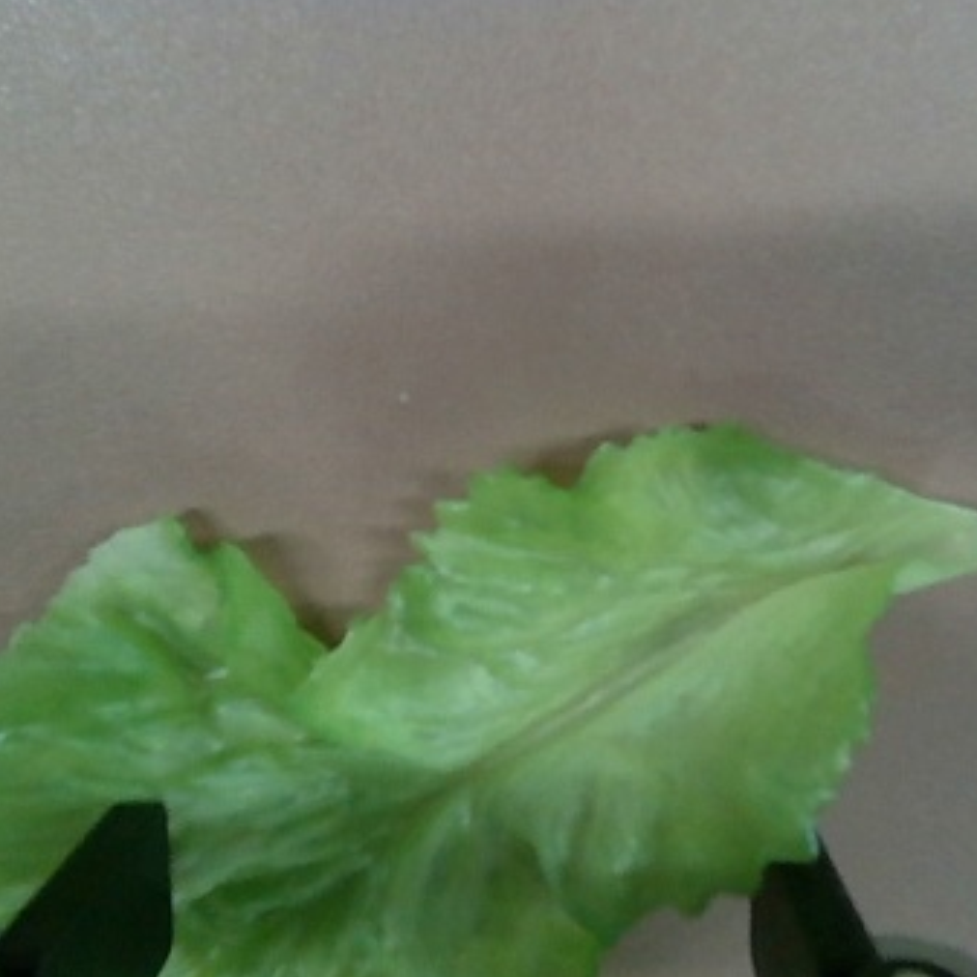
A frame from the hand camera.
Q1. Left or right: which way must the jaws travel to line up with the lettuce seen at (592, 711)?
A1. From what I can see, right.

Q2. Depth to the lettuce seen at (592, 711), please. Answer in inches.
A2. Its depth is about 5.4 inches.

